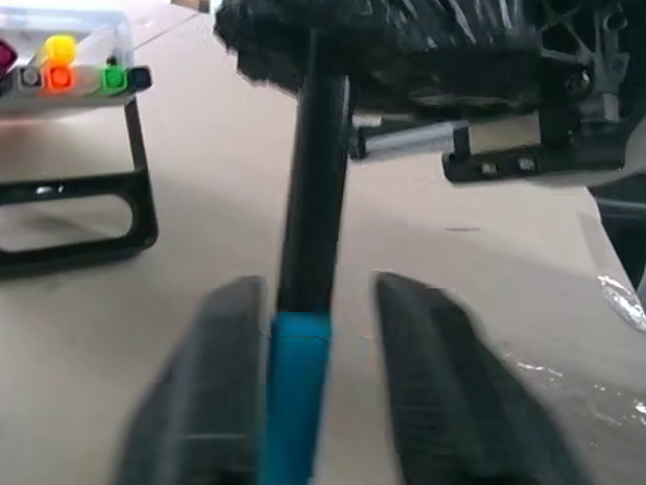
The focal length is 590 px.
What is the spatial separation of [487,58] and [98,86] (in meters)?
0.163

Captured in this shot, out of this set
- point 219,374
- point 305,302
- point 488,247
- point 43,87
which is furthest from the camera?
point 488,247

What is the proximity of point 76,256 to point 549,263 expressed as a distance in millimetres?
256

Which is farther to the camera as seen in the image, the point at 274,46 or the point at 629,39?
the point at 629,39

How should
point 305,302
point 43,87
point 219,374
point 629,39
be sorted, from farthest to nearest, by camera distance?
point 43,87 → point 629,39 → point 305,302 → point 219,374

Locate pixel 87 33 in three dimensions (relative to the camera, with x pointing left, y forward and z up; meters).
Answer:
(0.096, 0.233, 0.086)

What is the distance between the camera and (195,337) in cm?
7.8

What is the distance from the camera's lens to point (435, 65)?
0.106m

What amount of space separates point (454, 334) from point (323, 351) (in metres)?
0.021

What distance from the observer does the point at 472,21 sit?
10.8cm

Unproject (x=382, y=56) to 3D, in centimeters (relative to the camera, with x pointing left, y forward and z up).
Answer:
(-0.9, 9.8, 3.0)

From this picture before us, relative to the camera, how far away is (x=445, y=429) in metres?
0.067

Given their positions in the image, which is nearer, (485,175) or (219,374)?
(219,374)

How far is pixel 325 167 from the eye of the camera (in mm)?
97

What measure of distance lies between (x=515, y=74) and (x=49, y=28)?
19.8 cm

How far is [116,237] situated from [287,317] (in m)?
0.175

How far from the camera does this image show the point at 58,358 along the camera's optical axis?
0.640 ft

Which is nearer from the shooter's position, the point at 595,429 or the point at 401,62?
the point at 401,62

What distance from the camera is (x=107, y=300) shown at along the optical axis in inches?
8.90

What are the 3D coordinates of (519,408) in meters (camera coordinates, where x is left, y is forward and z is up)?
(-0.023, 0.070, -0.020)

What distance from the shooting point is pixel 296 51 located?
9.6cm

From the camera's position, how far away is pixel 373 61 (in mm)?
98

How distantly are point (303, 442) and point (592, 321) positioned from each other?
0.252 m
